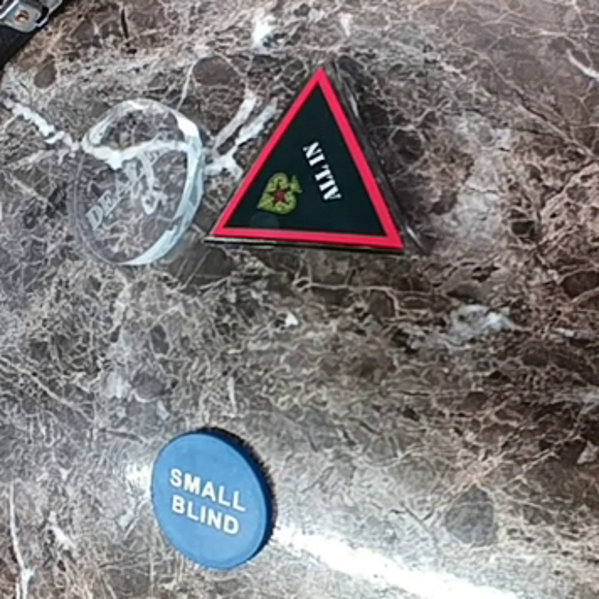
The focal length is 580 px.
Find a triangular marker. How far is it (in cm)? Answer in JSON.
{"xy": [312, 190], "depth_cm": 15.7}
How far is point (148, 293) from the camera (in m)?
0.195
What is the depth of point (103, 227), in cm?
19.4
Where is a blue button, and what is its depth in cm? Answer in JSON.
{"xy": [211, 485], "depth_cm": 18.5}
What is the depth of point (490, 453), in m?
0.153
